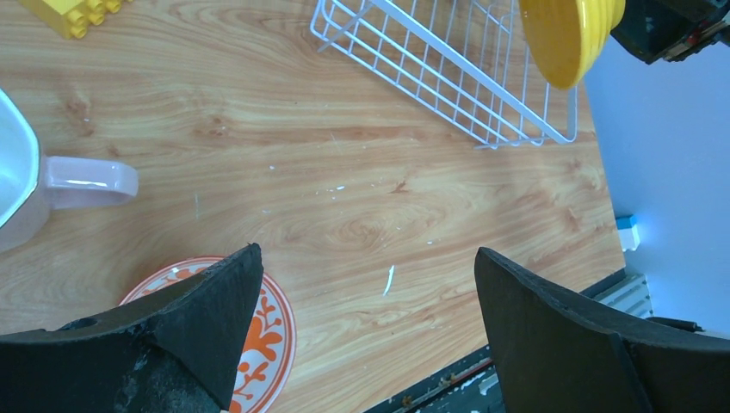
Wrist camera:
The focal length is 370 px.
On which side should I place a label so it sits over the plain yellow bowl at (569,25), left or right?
Right.
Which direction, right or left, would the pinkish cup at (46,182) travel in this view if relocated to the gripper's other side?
Right.
